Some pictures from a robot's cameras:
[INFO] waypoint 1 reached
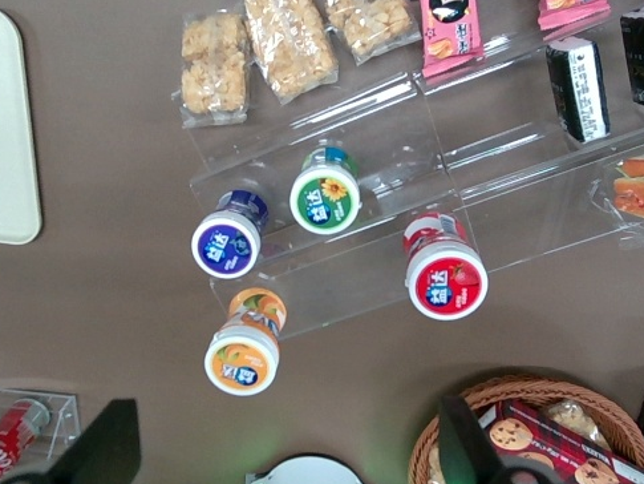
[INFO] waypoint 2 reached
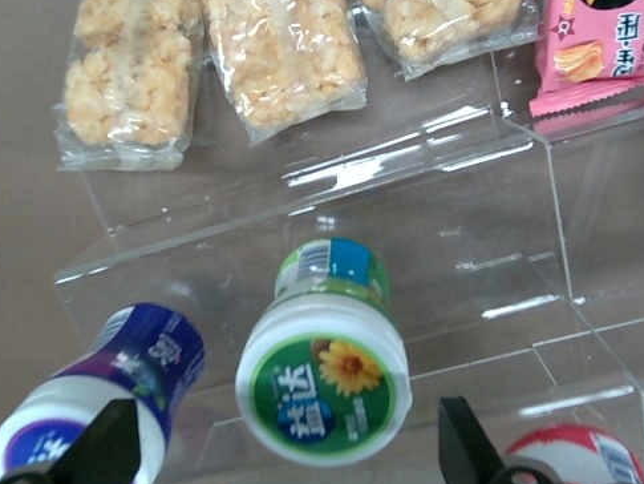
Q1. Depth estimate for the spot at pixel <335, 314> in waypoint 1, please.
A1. 635mm

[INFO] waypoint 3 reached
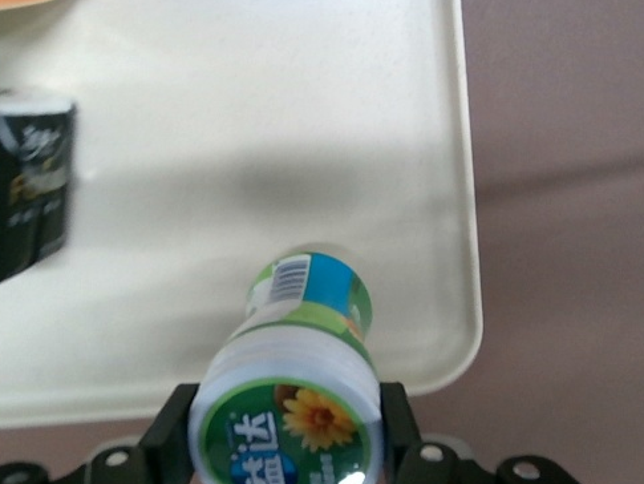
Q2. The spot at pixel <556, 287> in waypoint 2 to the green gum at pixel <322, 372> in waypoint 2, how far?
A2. 221mm

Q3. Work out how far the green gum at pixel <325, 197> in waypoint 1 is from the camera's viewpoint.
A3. 404mm

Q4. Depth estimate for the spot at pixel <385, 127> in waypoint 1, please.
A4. 544mm

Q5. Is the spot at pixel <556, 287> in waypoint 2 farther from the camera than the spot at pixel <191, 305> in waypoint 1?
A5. no

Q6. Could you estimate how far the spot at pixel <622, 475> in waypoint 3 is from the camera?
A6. 272mm

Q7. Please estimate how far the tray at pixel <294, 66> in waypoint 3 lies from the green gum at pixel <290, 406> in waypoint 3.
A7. 142mm

